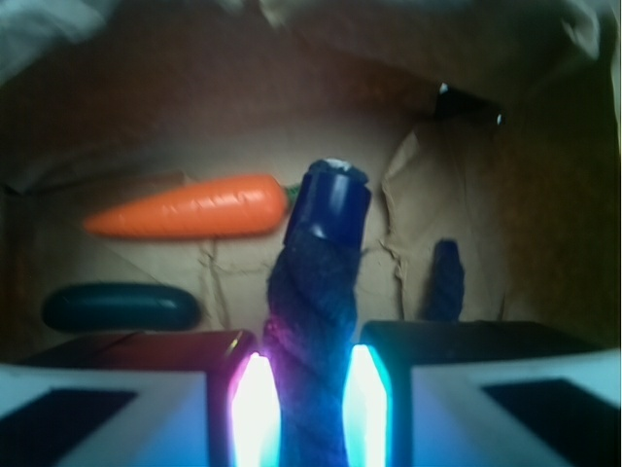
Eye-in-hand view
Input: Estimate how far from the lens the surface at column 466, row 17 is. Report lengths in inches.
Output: 3.8 in
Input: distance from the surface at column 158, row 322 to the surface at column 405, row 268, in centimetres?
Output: 14.1 cm
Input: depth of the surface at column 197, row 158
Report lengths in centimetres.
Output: 19.1 cm
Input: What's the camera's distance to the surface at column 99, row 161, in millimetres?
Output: 180 mm
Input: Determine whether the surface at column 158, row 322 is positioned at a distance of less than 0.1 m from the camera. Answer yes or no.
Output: No
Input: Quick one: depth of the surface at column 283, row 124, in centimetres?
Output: 18.9 cm
